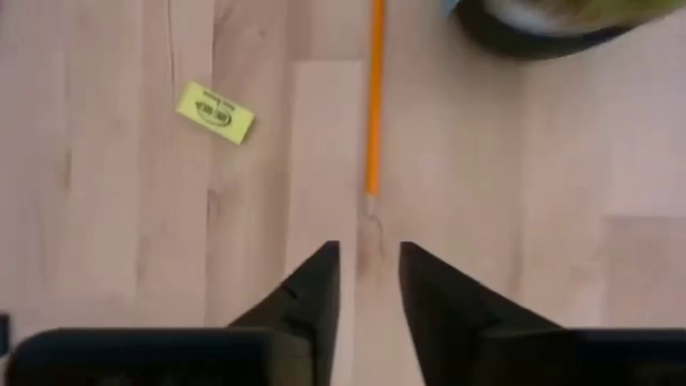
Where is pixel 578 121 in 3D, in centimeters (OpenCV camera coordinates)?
(13.3, -4.1, 19.2)

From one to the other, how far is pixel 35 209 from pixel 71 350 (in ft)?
0.82

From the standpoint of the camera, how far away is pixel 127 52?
0.21 metres

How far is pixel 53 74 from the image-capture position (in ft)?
0.72

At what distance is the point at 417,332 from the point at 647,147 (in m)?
0.19

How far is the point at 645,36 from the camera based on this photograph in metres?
0.19

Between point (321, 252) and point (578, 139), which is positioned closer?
point (321, 252)

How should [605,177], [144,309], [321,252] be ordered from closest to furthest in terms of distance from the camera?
[321,252], [605,177], [144,309]

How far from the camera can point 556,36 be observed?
141 mm

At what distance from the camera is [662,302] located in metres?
0.19

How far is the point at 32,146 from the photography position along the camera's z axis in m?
0.22

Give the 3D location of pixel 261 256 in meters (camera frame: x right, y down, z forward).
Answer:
(-0.047, 0.036, 0.207)

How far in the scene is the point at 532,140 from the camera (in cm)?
19.4

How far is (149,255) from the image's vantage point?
0.699ft

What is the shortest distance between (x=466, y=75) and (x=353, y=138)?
7.4 cm

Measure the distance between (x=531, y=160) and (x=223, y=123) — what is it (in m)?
0.18

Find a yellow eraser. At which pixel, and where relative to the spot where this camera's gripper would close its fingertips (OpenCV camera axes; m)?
[215,112], offset (-0.085, -0.069, 0.098)
